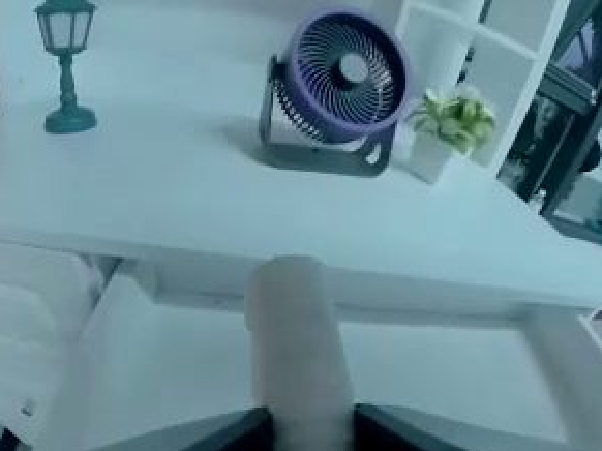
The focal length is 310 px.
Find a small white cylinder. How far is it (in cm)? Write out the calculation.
Location: (298, 358)
Edges: (253, 382), (346, 364)
Size in the image = sqrt((346 - 253)^2 + (382 - 364)^2) = 95 px
Physical size ≈ 3.3 cm
Distance from the camera = focal length * physical size / size in the image = 310 * 3.3 / 95 = 10.8 cm
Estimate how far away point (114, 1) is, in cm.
54.0
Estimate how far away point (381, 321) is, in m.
0.375
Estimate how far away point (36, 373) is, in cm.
33.2
